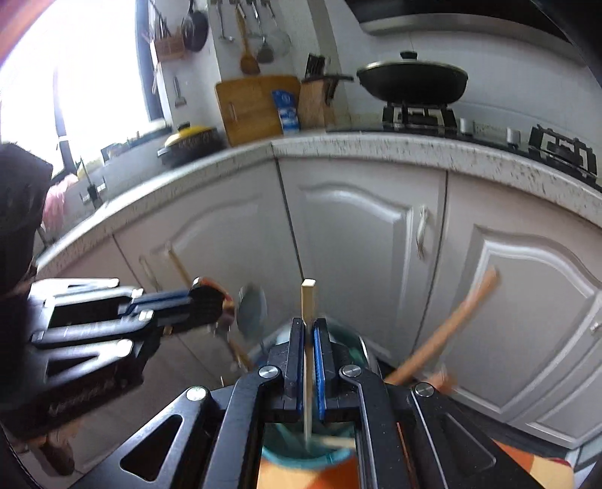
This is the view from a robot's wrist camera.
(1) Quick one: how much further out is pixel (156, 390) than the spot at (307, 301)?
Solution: Approximately 43.7 cm
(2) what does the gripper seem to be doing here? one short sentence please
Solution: it seems to be handling a thin wooden utensil at a container of kitchen tools.
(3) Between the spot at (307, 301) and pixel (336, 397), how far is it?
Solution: Approximately 5.1 cm
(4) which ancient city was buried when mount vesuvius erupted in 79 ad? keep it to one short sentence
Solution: the roman city of pompeii was buried by the eruption.
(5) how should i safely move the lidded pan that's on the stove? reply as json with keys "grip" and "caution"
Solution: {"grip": "hold it firmly by its long handle and keep it level", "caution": "check whether it's hot first and don't let the lid slide off"}
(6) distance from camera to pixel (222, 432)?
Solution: Approximately 4.9 cm
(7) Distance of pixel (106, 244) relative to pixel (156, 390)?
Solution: Approximately 47.9 cm
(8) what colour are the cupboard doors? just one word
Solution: white
